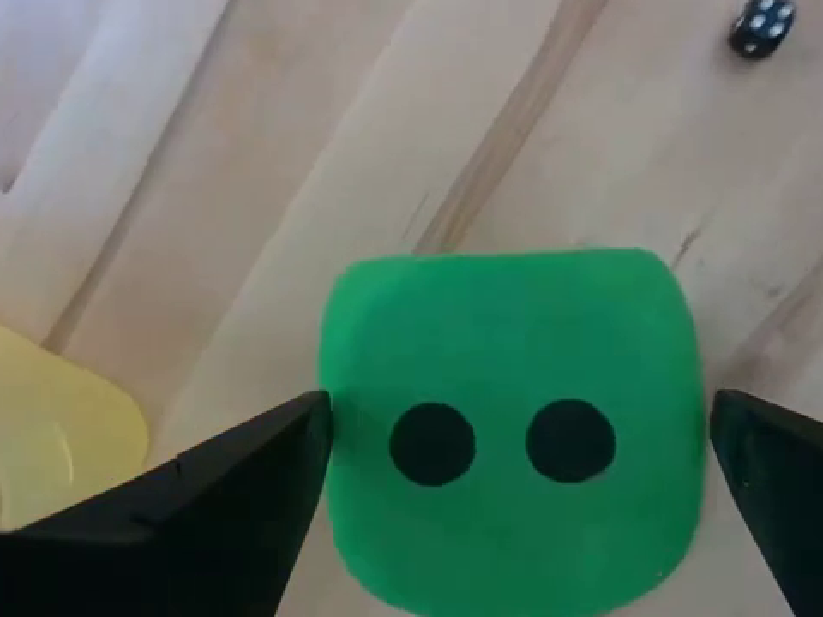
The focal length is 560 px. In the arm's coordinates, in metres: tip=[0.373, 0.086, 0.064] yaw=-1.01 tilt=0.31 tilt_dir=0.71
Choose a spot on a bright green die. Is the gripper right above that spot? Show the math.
Bright green die: at (513, 383)
Spot straight below the gripper: (526, 410)
Error right in the image: about -0.003 m
Error up in the image: about 0.005 m
Image right, in the arm's axes = (cos(yaw), sin(yaw)) = (cos(-1.01), sin(-1.01)) = (0.532, -0.847)
Image up, in the arm's axes = (-sin(yaw), cos(yaw)) = (0.847, 0.532)
Move = error right * image right + error up * image up = -0.003 * (0.532, -0.847) + 0.005 * (0.847, 0.532) = (0.003, 0.005) m
Goal = tip + move = (0.373, 0.086) + (0.003, 0.005) = (0.376, 0.091) m
Length of the move = sqrt(0.003^2 + 0.005^2) = 0.006 m
Lined up (within 0.02 m)? 0.006 < 0.02, so yes
